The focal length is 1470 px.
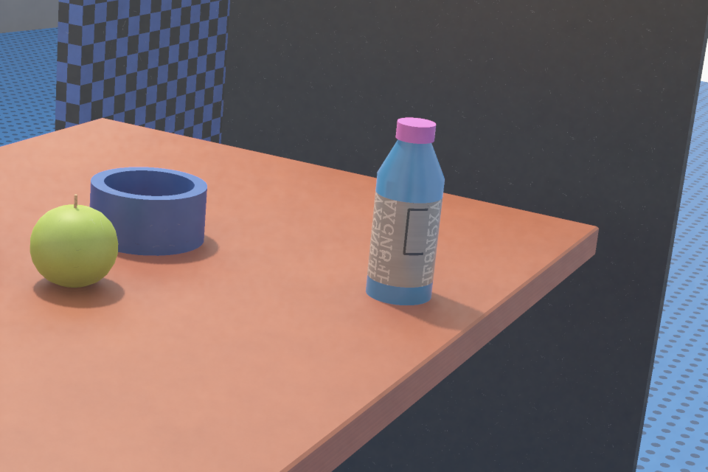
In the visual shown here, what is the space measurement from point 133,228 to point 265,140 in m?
0.692

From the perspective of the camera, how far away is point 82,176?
1.406 metres

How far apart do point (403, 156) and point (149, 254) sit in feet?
0.767

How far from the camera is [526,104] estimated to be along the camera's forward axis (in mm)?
1708

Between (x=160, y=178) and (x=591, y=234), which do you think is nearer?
(x=160, y=178)

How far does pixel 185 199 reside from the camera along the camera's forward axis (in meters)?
1.204

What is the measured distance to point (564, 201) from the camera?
5.629 feet

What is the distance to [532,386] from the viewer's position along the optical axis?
1791mm

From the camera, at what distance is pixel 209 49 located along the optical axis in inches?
117.21

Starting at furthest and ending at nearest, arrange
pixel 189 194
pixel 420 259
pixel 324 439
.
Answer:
pixel 189 194, pixel 420 259, pixel 324 439

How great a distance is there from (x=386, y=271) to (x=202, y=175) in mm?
363

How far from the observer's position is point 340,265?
4.018 feet

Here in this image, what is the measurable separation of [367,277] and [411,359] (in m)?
0.135

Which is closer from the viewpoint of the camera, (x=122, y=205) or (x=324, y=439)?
(x=324, y=439)

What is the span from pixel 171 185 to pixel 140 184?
0.027m

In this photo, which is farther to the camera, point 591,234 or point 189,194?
point 591,234

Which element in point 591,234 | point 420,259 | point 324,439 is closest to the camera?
point 324,439

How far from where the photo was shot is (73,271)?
1.091 m

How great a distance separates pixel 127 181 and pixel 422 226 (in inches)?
11.29

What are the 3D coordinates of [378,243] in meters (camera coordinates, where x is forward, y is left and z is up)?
(1.143, -0.019, -0.006)

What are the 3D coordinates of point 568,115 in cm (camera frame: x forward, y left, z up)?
(168.9, -24.7, 13.9)

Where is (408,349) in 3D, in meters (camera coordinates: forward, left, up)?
(1.062, -0.039, -0.082)

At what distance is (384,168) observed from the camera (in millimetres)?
1132
